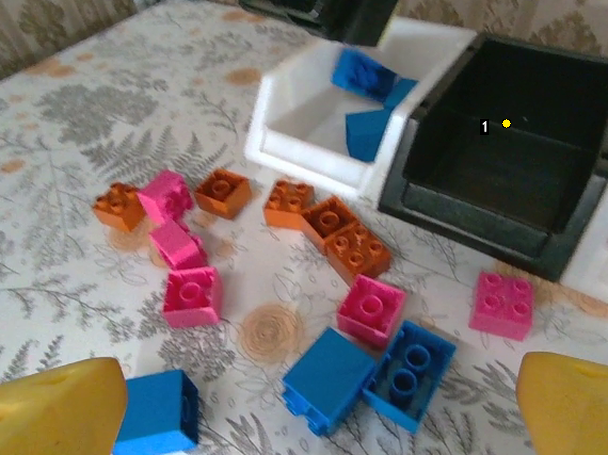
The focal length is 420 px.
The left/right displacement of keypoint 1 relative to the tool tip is 17.3cm to the right.
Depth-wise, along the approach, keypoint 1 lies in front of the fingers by 30.6cm.
